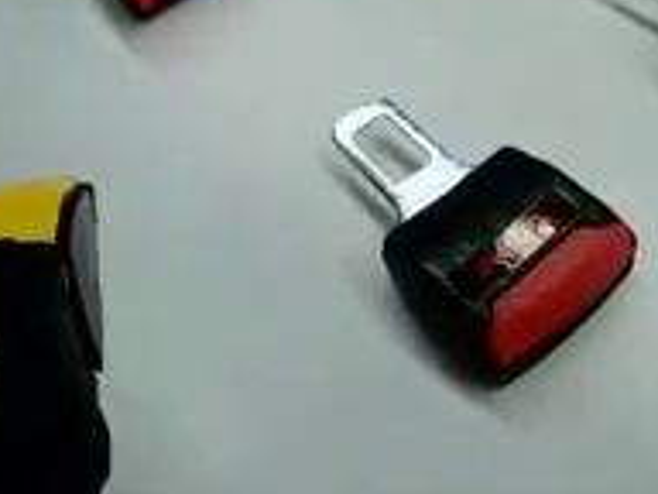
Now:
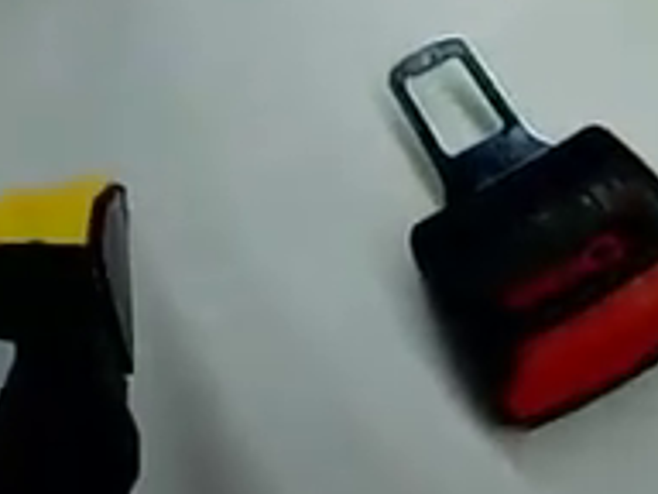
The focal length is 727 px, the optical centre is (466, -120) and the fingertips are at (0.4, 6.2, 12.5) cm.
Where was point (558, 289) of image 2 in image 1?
[508, 260]
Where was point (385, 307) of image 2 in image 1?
[360, 309]
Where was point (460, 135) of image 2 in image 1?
[399, 173]
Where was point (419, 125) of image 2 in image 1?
[363, 169]
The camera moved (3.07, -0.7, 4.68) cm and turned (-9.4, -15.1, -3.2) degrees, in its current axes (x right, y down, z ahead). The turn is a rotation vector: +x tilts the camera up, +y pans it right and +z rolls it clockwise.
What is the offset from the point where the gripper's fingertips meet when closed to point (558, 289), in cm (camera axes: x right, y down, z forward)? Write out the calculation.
Match in image 1: (508, 260)
Lens distortion: large, but it mostly cancels out here
With the camera's turn undone = (508, 260) rotated by (9.4, 15.1, 3.2) degrees = (680, 139)
Disparity in y = 139 - 289 = -150 px
Pixels from centre = 139 - (-120) = 259 px
Depth = (focal length × move down - pixels from centre × move ahead) / disparity = (727 × (-0.7) - 259 × 4.68) / (-150) = (-508.9 - 1212.12) / (-150) = -1721.02 / (-150) = 11.5 cm
Right of the camera ≈ 1.6 cm
Down from the camera ≈ 7.3 cm
Offset = (right, down, depth) - fingertips = (1.6, 7.3, 11.5) - (0.4, 6.2, 12.5) = (1.2, 1.1, -1.0) cm
Between the fingers? maybe
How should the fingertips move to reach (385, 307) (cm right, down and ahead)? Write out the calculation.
Match in image 1: (360, 309)
Lens distortion: too large to triangulate
Depth by eye ≈ 13.7 cm
Right of the camera ≈ -1.7 cm
Down from the camera ≈ 9.2 cm
Offset = (right, down, depth) - fingertips = (-1.7, 9.2, 13.7) - (0.4, 6.2, 12.5) = (-2.1, 3.0, 1.2) cm
Between the fingers? no
